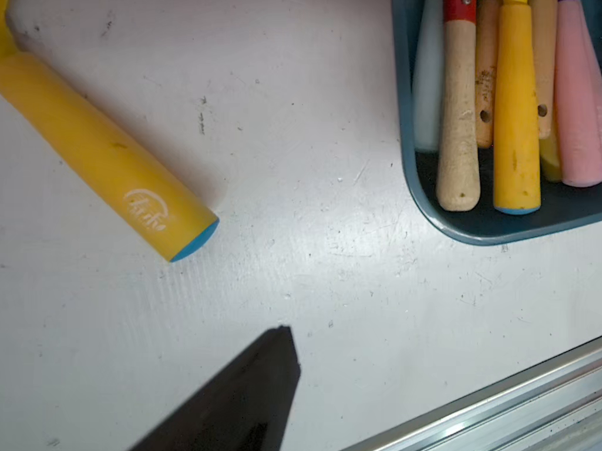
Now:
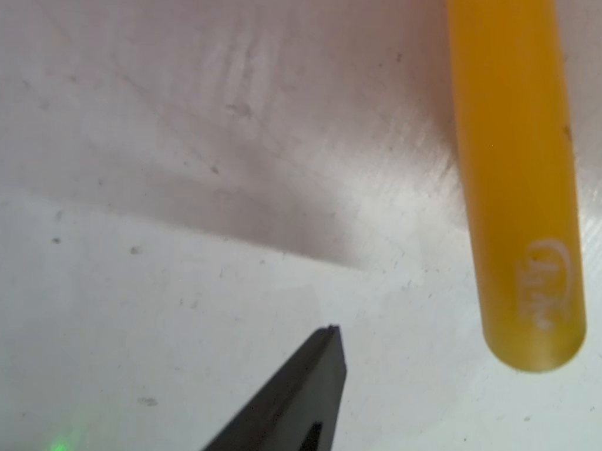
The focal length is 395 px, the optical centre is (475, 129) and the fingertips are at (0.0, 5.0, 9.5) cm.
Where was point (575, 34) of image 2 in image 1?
[140, 105]
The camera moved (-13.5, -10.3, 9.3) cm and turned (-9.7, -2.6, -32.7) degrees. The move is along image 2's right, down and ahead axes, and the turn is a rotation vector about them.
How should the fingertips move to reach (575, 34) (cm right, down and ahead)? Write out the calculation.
Match in image 1: (140, 105)
Lens distortion: small
With the camera's turn undone = (140, 105) rotated by (9.7, 2.6, 32.7) degrees = (235, -138)
Shift in x = 235 - 575 = -340 px
Pixels from centre = 235 - 475 = -240 px
Depth = (focal length × move right - pixels from centre × move ahead) / shift = (395 × (-13.5) - (-240) × 9.3) / (-340) = (-5332.5 - (-2232)) / (-340) = -3100.5 / (-340) = 9.1 cm
Right of the camera = (x - centre x) × depth / focal length = (575 - 475) × 9.1 / 395 = 2.3 cm
Down from the camera = (y - centre y) × depth / focal length = (34 - 129) × 9.1 / 395 = -2.2 cm
Offset = (right, down, depth) - fingertips = (2.3, -2.2, 9.1) - (0.0, 5.0, 9.5) = (2.3, -7.2, -0.4) cm
Between the fingers? no
